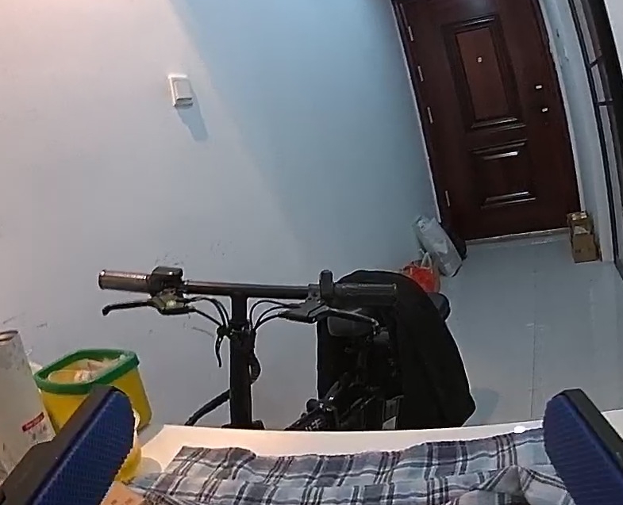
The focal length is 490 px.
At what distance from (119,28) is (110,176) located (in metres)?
0.415

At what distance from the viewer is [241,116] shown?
1.619m

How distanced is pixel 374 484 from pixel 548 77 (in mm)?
3839

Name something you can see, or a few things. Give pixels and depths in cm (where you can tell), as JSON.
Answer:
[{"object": "yellow tub", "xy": [86, 380]}, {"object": "bike", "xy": [250, 323], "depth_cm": 77.0}]

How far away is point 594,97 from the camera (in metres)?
2.471

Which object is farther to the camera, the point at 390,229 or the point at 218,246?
the point at 390,229

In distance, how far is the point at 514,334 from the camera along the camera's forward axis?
86.46 inches

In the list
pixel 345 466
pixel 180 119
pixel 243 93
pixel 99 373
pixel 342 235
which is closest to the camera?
pixel 345 466

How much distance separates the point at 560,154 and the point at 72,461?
13.237 ft

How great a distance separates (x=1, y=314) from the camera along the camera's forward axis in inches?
31.38

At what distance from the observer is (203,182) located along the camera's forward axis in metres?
1.412

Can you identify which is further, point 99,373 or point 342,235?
point 342,235

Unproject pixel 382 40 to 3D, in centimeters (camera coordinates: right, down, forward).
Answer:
(49.9, -153.4, 327.6)

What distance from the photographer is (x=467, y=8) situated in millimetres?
3466

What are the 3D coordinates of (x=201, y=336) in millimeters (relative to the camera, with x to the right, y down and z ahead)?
(-304, 232, 1315)

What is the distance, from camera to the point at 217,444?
469 millimetres

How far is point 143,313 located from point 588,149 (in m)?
2.892

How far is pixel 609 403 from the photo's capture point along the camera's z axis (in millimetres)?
1419
